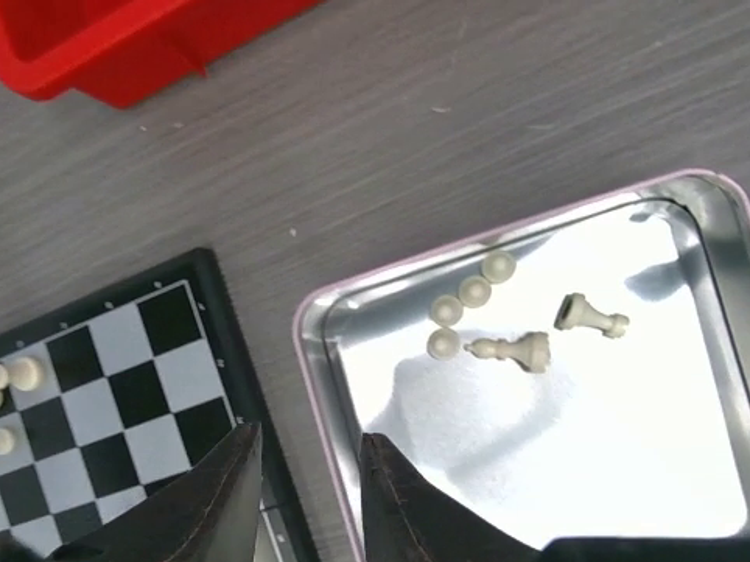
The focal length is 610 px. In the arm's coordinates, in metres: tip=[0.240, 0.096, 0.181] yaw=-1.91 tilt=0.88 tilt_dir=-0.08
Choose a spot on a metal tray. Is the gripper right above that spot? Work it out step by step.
Metal tray: pixel (598, 452)
Where the gripper would land: (410, 397)
Error right in the picture ≈ 0.088 m
Error up in the picture ≈ -0.025 m
Picture right, in the arm's axes = (cos(yaw), sin(yaw)) = (cos(-1.91), sin(-1.91)) = (-0.333, -0.943)
Picture up, in the arm's axes = (-sin(yaw), cos(yaw)) = (0.943, -0.333)
Move = error right × picture right + error up × picture up = 0.088 × (-0.333, -0.943) + (-0.025) × (0.943, -0.333) = (-0.053, -0.075) m
Goal = tip + move = (0.240, 0.096) + (-0.053, -0.075) = (0.187, 0.021) m
Length of the move = √((-0.053)² + (-0.075)²) = 0.092 m
Lined up (within 0.02 m)? 0.092 ≥ 0.02, so no
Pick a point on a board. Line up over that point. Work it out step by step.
Board: pixel (115, 405)
Where the gripper would land: (410, 397)
Error right in the picture ≈ -0.161 m
Error up in the picture ≈ -0.008 m
Picture right, in the arm's axes = (cos(yaw), sin(yaw)) = (cos(-1.91), sin(-1.91)) = (-0.333, -0.943)
Picture up, in the arm's axes = (-sin(yaw), cos(yaw)) = (0.943, -0.333)
Move = error right × picture right + error up × picture up = -0.161 × (-0.333, -0.943) + (-0.008) × (0.943, -0.333) = (0.046, 0.154) m
Goal = tip + move = (0.240, 0.096) + (0.046, 0.154) = (0.286, 0.250) m
Length of the move = √(0.046² + 0.154²) = 0.161 m
Lined up already (within 0.02 m)? 0.161 ≥ 0.02, so no
